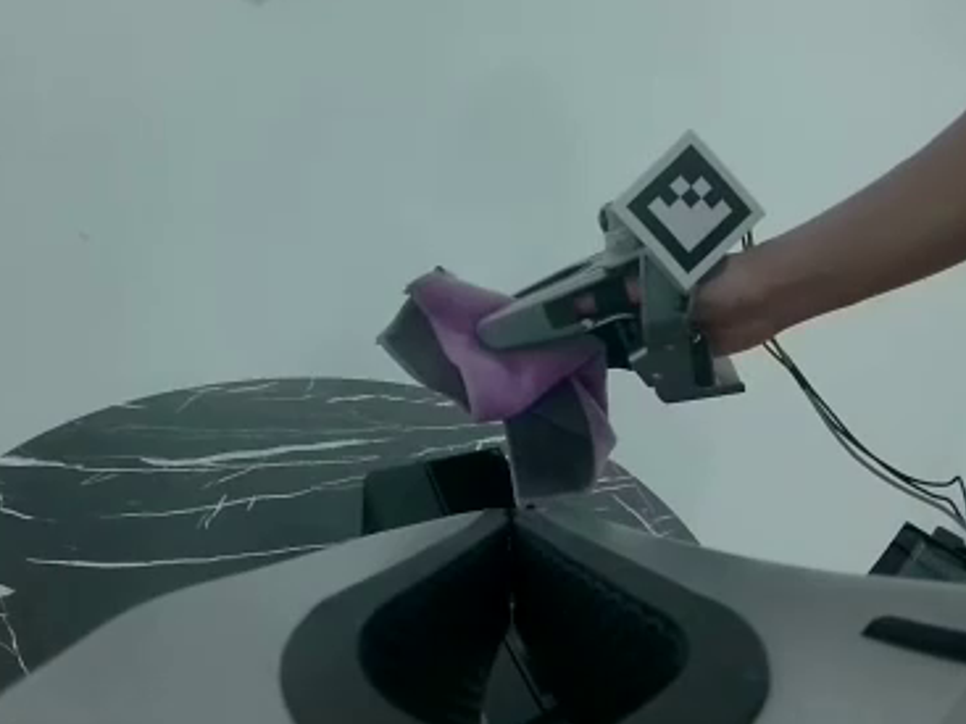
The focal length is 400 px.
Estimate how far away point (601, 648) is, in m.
0.069
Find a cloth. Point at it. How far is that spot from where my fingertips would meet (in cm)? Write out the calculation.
Where the fingertips would meet: at (536, 505), depth: about 11.0 cm
Cloth: at (548, 396), depth: about 28.4 cm
Ahead = object depth - fingertip depth = 28.4 - 11.0 = 17.4 cm
Right of the fingertips: about 2.1 cm
Down from the fingertips: about 0.0 cm
Straight-line distance = sqrt(ahead^2 + right^2 + down^2) = sqrt(17.4^2 + 2.1^2 + 0.0^2) = 17.5 cm
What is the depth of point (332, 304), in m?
0.847
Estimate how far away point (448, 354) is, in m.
0.280
